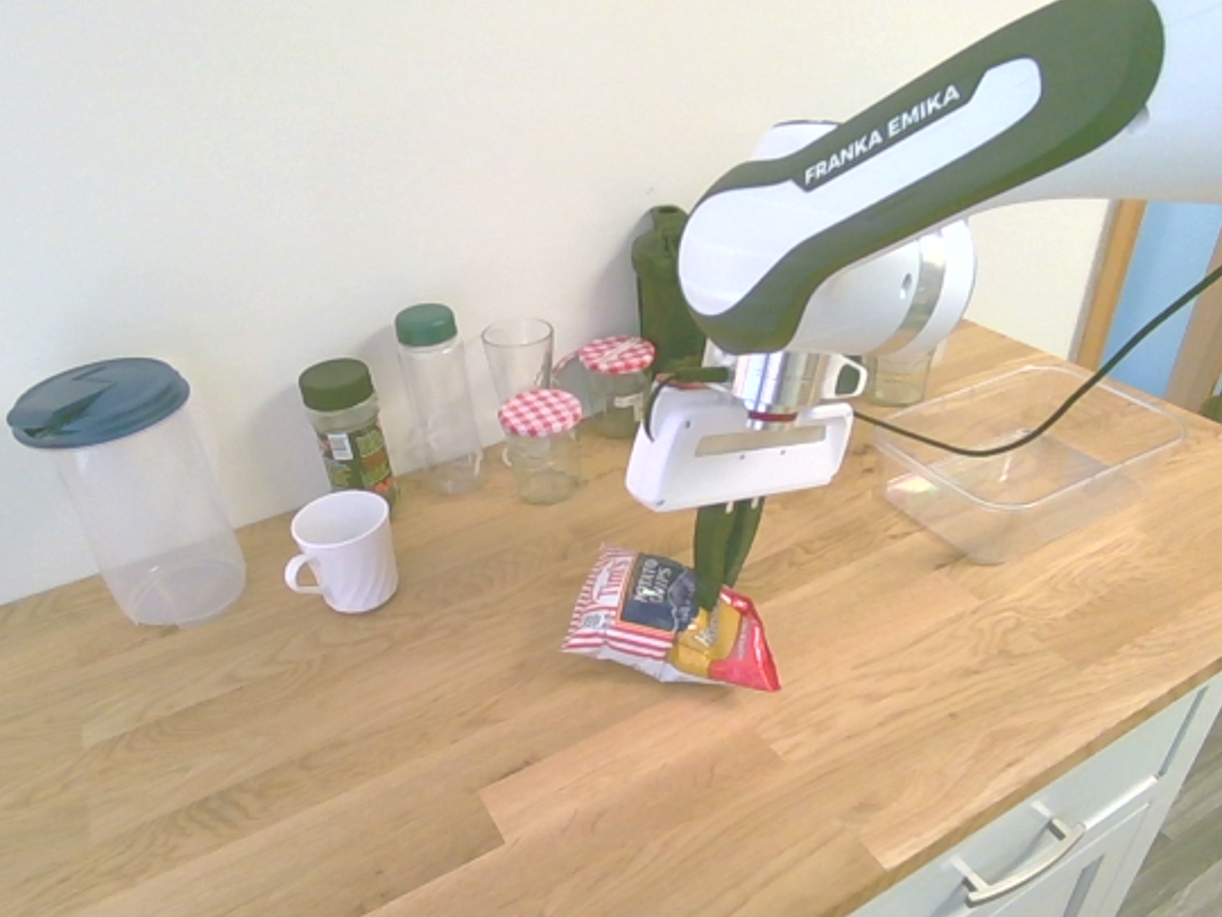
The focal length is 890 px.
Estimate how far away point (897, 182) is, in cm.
38.7
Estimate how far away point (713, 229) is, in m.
0.466
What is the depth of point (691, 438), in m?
0.597
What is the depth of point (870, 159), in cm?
39.6
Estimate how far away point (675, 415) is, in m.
0.585
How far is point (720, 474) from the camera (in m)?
0.630
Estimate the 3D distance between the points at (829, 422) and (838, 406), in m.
0.022
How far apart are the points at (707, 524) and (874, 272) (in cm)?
24.8
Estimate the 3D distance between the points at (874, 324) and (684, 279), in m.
0.108
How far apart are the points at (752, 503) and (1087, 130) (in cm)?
37.4
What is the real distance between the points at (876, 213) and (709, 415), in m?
0.218
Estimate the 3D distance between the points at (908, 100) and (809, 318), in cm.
11.6
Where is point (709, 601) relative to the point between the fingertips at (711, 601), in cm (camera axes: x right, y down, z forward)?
-0.3, -0.1, -1.3
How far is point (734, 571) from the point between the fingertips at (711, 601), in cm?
3.3
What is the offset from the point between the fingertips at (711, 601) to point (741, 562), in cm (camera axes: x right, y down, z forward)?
2.1, -3.1, -1.6
